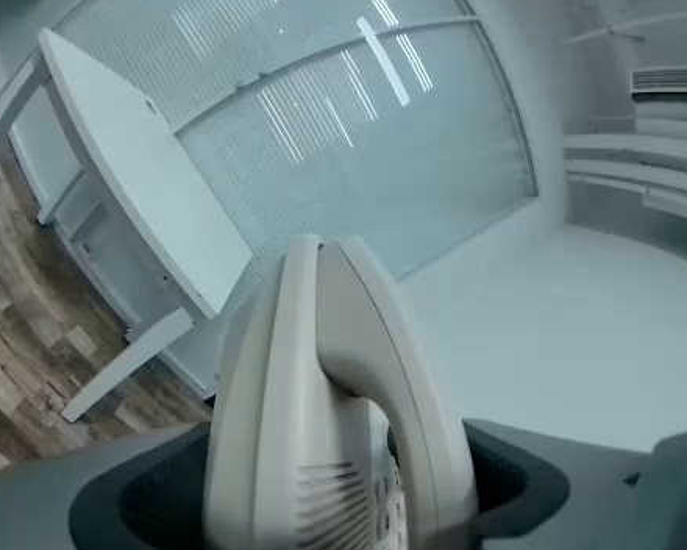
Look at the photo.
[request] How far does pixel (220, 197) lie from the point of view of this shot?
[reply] 89.2 centimetres
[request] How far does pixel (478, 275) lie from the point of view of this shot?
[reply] 120.5 centimetres
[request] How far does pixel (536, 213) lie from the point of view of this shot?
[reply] 117.3 centimetres
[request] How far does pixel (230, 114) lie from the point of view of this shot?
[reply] 81.3 centimetres
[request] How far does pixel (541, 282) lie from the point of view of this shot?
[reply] 103.0 centimetres
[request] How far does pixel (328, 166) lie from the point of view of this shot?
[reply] 95.5 centimetres
